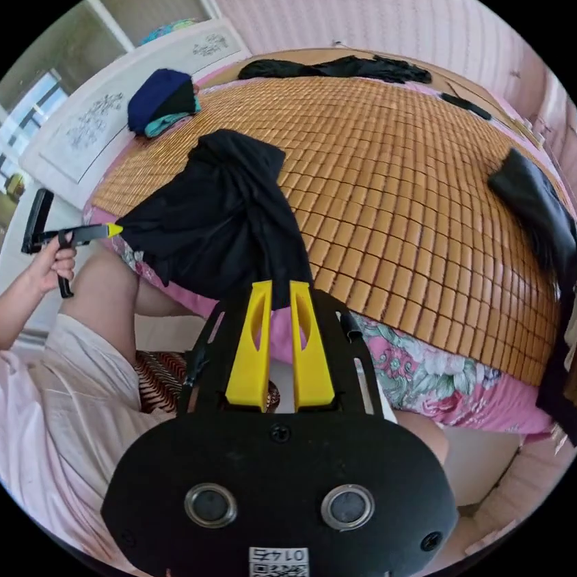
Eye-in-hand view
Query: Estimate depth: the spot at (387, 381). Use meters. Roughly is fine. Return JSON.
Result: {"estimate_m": 0.22}
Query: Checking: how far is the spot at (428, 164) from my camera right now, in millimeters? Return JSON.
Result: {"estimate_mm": 287}
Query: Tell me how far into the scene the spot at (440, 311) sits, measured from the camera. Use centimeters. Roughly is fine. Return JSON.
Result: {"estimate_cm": 22}
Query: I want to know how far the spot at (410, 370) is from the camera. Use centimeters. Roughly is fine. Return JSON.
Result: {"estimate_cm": 21}
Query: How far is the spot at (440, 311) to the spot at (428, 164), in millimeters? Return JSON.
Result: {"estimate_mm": 306}
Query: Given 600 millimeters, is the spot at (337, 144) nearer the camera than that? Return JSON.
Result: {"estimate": true}
